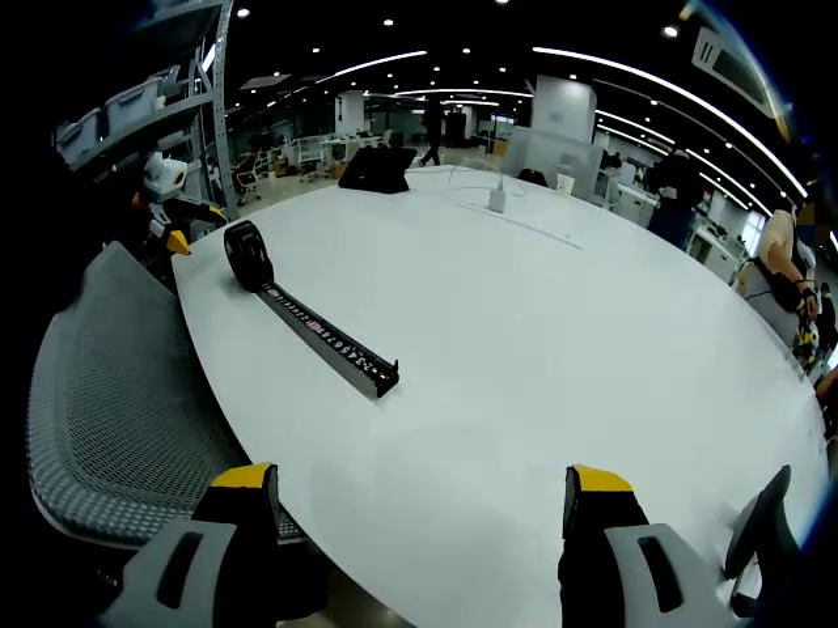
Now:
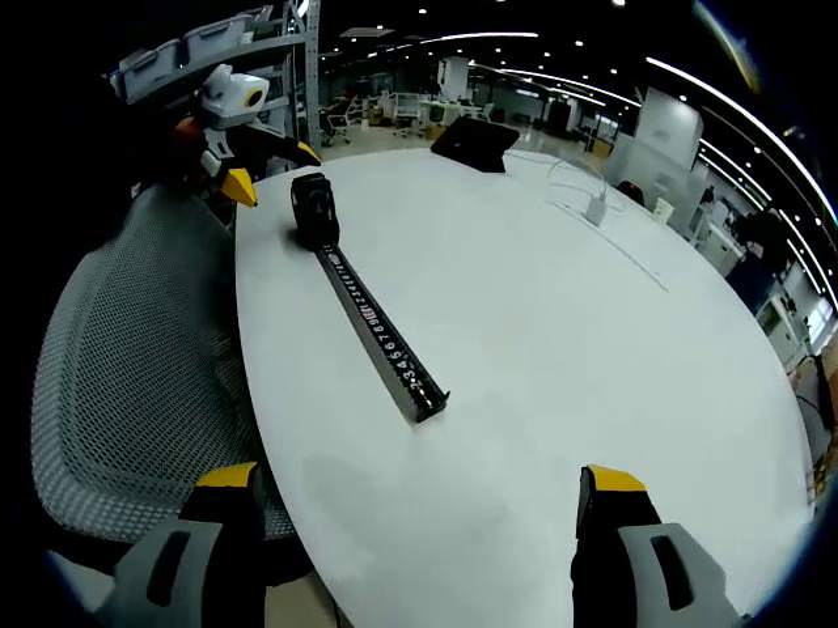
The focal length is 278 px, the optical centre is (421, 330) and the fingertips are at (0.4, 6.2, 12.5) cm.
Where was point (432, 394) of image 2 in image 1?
[384, 369]
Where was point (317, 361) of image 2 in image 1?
[279, 374]
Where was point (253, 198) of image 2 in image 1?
[190, 252]
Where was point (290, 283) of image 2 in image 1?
[237, 320]
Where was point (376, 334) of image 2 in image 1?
[324, 338]
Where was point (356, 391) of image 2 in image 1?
[319, 388]
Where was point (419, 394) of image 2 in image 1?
[373, 373]
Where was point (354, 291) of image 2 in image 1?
[297, 312]
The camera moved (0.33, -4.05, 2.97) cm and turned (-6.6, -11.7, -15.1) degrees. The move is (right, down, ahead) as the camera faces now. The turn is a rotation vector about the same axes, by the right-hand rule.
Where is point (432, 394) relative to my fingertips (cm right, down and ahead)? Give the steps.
Same point in image 1: (384, 369)
Lens distortion: small
Corrected for the turn = (384, 369) rotated by (6.6, 11.7, 15.1) degrees = (436, 333)
Shift in y = 333 − 394 = -61 px
Pixels from centre = 333 − 330 = 3 px
Depth = (focal length × move down − pixels from centre × move ahead) / shift = (278 × (-4.05) − 3 × 2.97) / (-61) = (-1125.9 − 8.91) / (-61) = -1134.81 / (-61) = 18.6 cm
Right of the camera = (x − centre x) × depth / focal length = (432 − 421) × 18.6 / 278 = 0.7 cm
Down from the camera = (y − centre y) × depth / focal length = (394 − 330) × 18.6 / 278 = 4.3 cm
From the fingertips = (right, down, depth) − fingertips = (0.7, 4.3, 18.6) − (0.4, 6.2, 12.5) = (0.3, -1.9, 6.1) cm
Between the fingers? no
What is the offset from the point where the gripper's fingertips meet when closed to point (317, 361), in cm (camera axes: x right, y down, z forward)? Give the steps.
Same point in image 1: (279, 374)
Lens distortion: small
Corrected for the turn = (279, 374) rotated by (6.6, 11.7, 15.1) degrees = (343, 312)
Shift in y = 312 − 361 = -49 px
Pixels from centre = 312 − 330 = -18 px
Depth = (focal length × move down − pixels from centre × move ahead) / shift = (278 × (-4.05) − (-18) × 2.97) / (-49) = (-1125.9 − (-53.46)) / (-49) = -1072.44 / (-49) = 21.9 cm
Right of the camera ≈ -8.7 cm
Down from the camera ≈ 2.6 cm
From the fingertips = (right, down, depth) − fingertips = (-8.7, 2.6, 21.9) − (0.4, 6.2, 12.5) = (-9.1, -3.6, 9.4) cm
Between the fingers? no
